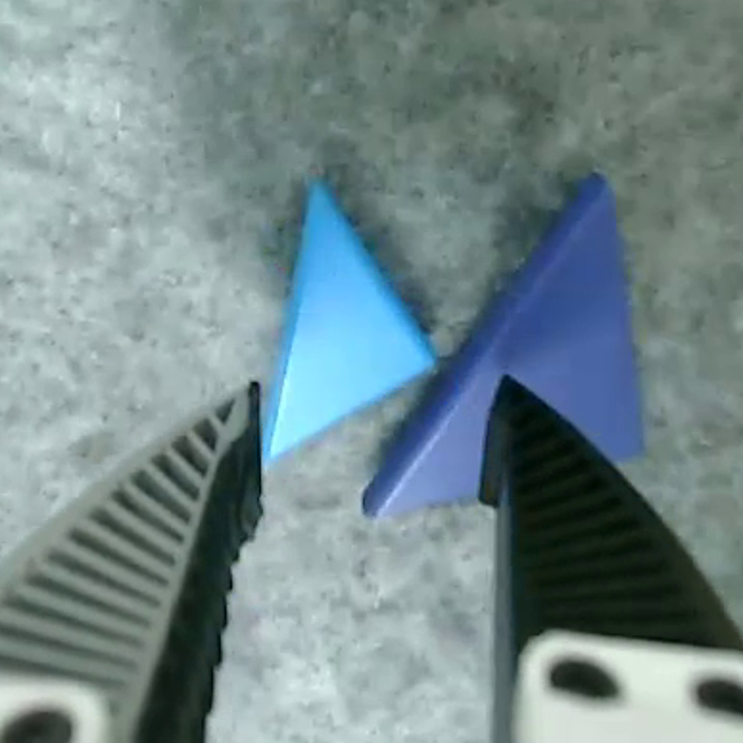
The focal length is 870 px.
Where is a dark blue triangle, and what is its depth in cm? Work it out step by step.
Pixel: (553, 331)
Endpoints: (472, 336), (634, 454)
Size in pixels = √((634 - 472)² + (454 - 336)²) = 200 px
Physical size ≈ 3.6 cm
Depth = focal length · physical size / size in pixels = 870 · 3.6 / 200 = 15.7 cm
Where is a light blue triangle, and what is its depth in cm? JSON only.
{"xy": [352, 348], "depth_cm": 14.5}
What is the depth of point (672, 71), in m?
0.134
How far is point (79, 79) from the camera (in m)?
0.133
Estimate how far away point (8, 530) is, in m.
0.173
